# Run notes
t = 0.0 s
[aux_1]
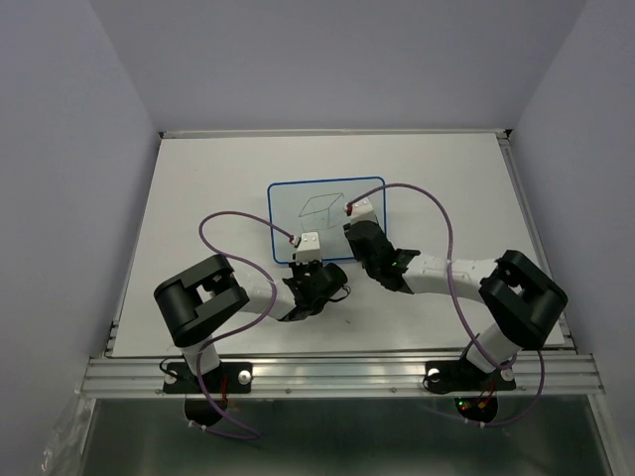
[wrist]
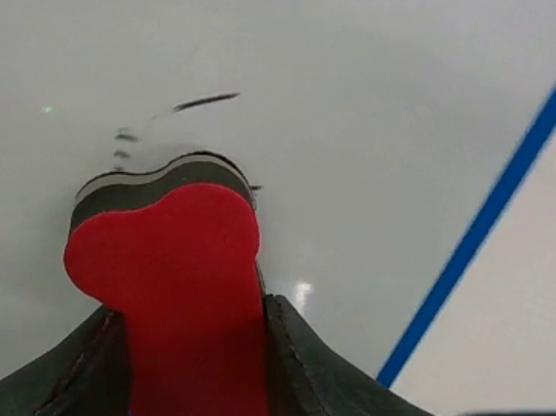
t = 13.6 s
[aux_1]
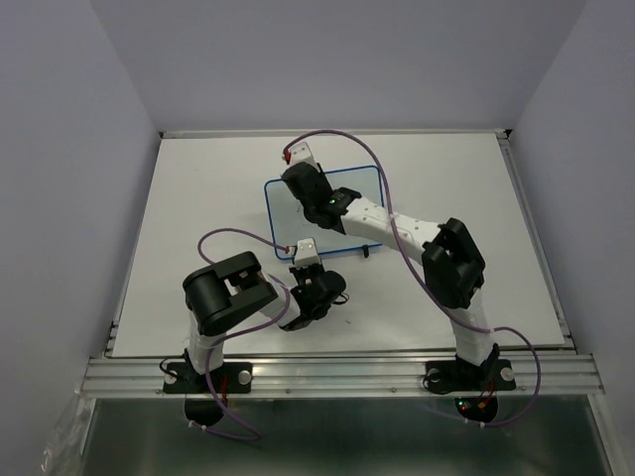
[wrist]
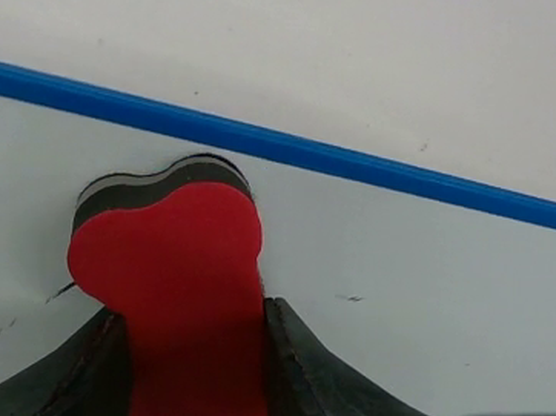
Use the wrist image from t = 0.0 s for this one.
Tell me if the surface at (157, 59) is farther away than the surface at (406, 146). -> Nope.
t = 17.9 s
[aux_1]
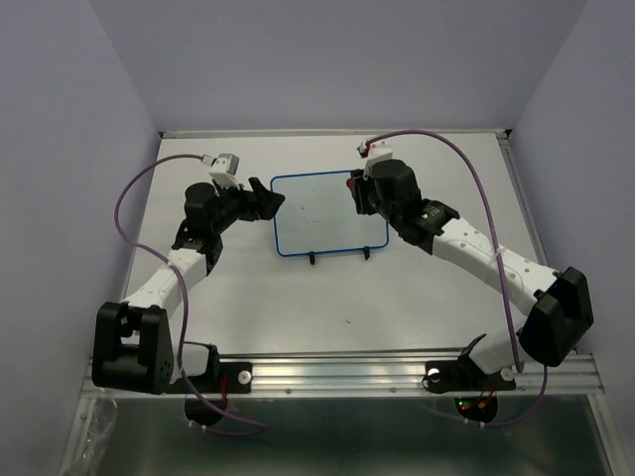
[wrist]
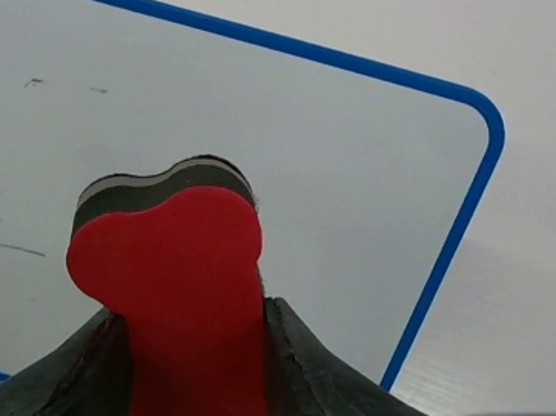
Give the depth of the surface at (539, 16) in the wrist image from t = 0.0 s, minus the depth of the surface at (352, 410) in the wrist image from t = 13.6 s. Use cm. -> 6.3
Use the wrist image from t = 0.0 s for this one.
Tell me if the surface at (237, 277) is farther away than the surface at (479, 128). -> Nope.
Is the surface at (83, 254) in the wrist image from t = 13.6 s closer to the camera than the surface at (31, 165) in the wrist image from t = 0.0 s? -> Yep.
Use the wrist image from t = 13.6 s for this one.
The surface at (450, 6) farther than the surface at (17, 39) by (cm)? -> 10.4
